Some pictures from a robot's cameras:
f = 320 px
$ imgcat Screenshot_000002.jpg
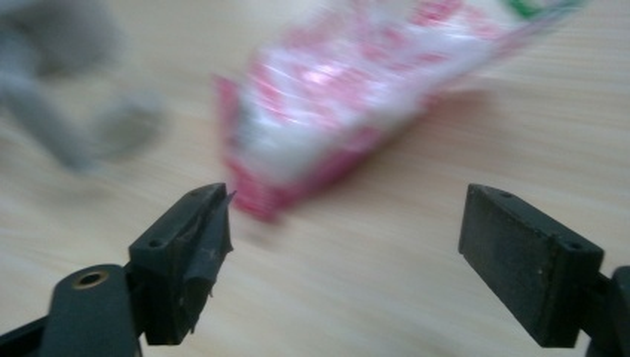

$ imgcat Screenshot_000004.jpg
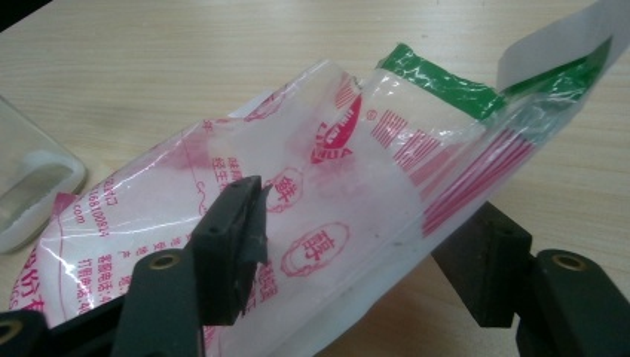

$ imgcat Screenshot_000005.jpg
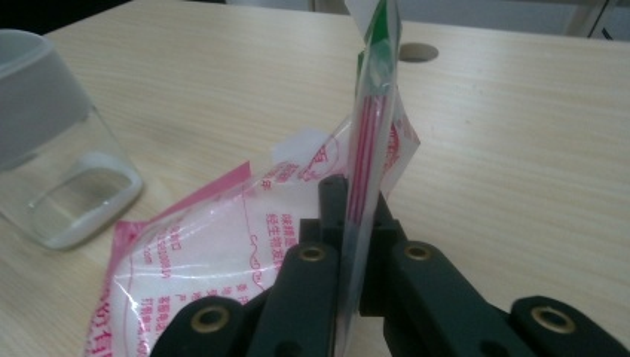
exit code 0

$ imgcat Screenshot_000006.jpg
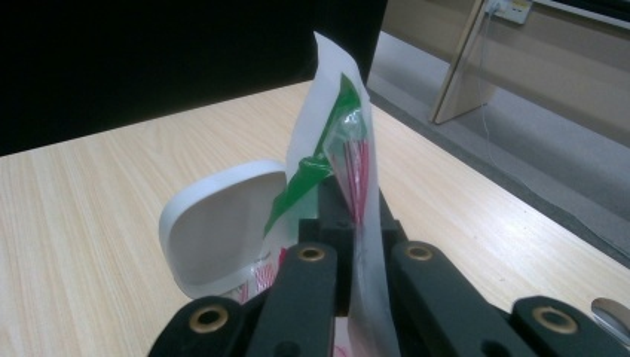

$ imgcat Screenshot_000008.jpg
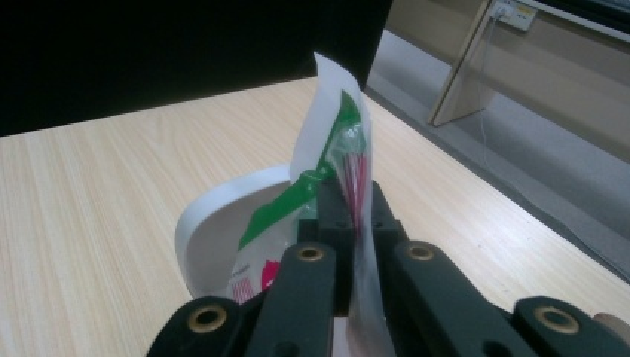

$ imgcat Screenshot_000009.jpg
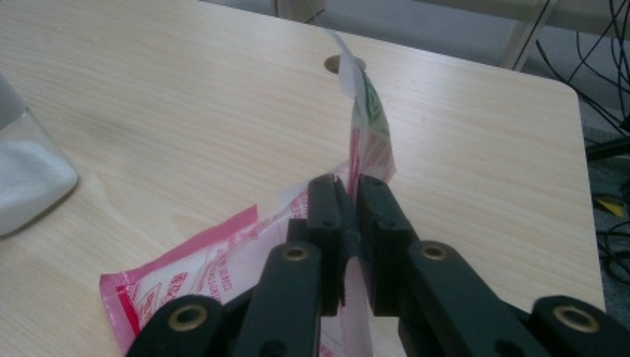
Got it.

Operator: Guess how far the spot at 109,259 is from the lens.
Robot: Depth: 209 millimeters.
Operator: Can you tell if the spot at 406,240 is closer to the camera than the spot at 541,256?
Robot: yes
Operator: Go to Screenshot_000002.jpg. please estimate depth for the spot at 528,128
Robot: It's roughly 190 millimeters from the lens.
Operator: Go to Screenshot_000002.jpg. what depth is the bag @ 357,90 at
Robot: Roughly 163 millimeters.
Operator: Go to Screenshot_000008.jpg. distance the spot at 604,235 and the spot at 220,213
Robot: Looks like 1880 millimeters.
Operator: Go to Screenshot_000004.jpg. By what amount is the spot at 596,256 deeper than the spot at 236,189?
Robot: The spot at 596,256 is 33 millimeters farther back.
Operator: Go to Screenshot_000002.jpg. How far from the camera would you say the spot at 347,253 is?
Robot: 161 millimeters or so.
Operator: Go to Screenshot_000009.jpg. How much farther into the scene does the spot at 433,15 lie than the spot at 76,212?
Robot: Depth difference is 1816 millimeters.
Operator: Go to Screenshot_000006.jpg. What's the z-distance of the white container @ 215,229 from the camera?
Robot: It's about 152 millimeters away.
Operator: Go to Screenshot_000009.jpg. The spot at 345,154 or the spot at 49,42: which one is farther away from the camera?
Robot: The spot at 49,42 sits farther back.
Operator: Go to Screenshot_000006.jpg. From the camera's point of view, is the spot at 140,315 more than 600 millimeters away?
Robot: no
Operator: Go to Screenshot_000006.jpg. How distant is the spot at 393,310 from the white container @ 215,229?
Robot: 103 millimeters
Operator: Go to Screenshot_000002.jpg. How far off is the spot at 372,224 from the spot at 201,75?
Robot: My estimate is 227 millimeters.
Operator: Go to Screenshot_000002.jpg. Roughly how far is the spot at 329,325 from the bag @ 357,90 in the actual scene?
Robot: ~112 millimeters
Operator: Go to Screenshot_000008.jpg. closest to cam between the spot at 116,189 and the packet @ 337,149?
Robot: the packet @ 337,149
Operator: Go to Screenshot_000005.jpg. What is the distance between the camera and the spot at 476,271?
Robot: About 165 millimeters from the camera.
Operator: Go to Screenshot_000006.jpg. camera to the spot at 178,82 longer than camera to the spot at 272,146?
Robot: yes
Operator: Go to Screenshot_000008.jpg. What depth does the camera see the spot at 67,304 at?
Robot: The camera is 257 millimeters from the spot at 67,304.
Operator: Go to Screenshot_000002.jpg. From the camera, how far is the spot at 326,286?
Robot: That's 152 millimeters.
